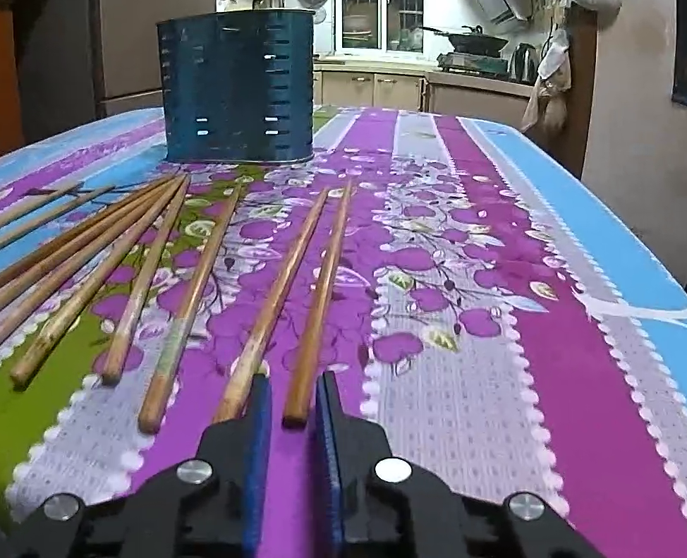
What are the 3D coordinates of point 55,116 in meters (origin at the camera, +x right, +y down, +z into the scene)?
(-0.771, -0.455, 0.927)

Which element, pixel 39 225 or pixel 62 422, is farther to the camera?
pixel 39 225

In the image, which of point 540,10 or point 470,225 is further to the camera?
point 540,10

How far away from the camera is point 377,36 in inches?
128.48

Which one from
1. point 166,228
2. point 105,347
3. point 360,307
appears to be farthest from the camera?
point 166,228

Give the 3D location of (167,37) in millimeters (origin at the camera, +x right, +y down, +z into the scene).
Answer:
(-152, -220, 322)

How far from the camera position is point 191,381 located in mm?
135

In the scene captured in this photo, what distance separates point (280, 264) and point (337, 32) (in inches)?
143.25

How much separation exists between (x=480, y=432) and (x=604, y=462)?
4.4 centimetres

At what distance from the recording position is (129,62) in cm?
91.2

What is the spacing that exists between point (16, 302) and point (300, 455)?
0.521 feet

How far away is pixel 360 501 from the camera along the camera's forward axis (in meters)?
0.07

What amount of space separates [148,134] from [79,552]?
0.58m

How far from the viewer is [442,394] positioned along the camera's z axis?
0.14m

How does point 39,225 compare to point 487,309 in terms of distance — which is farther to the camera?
point 39,225

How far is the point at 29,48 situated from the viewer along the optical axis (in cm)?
84.5

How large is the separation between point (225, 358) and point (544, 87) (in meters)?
1.59

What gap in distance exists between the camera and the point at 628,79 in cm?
116.4

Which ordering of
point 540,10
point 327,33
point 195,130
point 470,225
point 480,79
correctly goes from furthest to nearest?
point 327,33
point 540,10
point 480,79
point 195,130
point 470,225

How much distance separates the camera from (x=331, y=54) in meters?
3.30

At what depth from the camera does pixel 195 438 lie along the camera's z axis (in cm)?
11.4

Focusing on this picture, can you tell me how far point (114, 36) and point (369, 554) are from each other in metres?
1.15

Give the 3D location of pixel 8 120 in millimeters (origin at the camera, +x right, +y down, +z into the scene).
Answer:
(-844, -420, 809)
